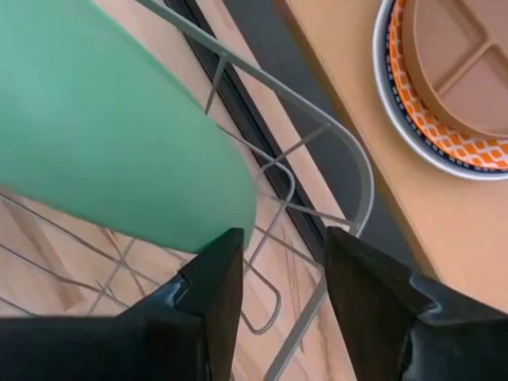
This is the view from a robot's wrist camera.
To place the brown plate at <496, 51> at the light green plate at <52, 110>, which direction across the image would it travel, left or right?
left
fingertips past the brown plate at <496, 51> after moving the gripper 5.2 in forward?
no
The light green plate at <52, 110> is the goal; which way does the brown plate at <496, 51> move relative to the camera: farther or closer?
closer
For moving the brown plate at <496, 51> to the light green plate at <52, 110>, state the direction in the image: up or down.
down
